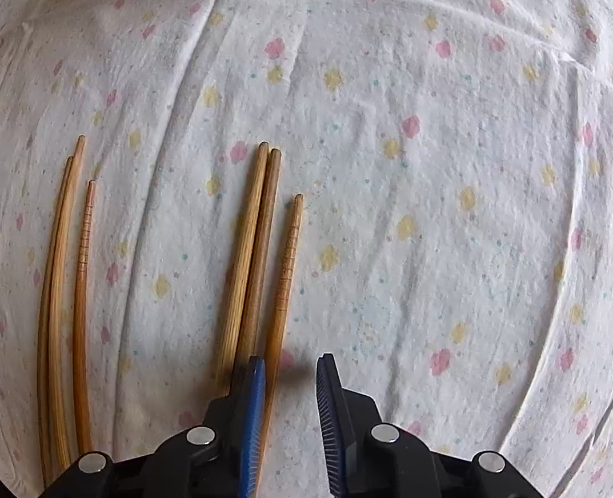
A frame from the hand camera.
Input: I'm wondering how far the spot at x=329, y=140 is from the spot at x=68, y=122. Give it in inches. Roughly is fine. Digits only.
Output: 6
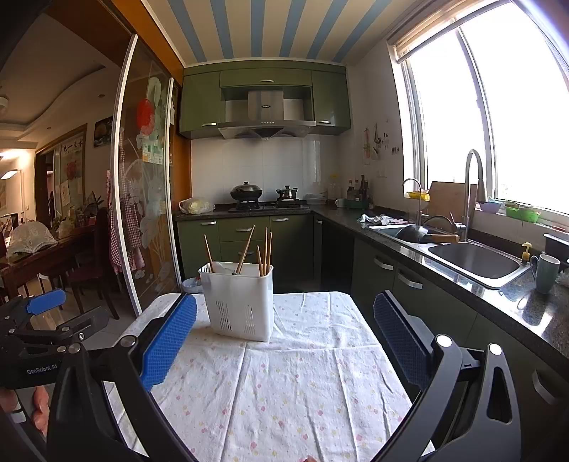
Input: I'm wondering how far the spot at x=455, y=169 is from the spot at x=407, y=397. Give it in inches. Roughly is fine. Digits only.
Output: 54
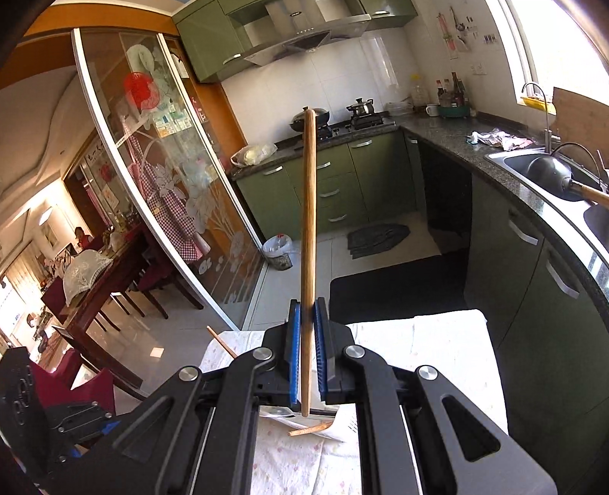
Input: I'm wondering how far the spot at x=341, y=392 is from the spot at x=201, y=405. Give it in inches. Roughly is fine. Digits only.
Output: 2
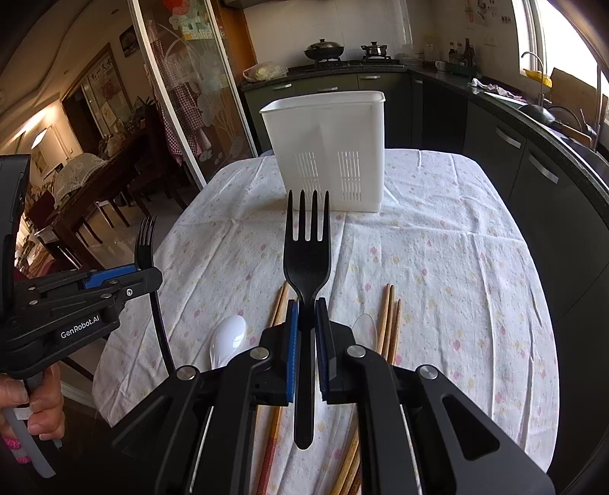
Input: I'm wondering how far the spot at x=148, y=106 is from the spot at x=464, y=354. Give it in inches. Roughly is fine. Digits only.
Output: 74
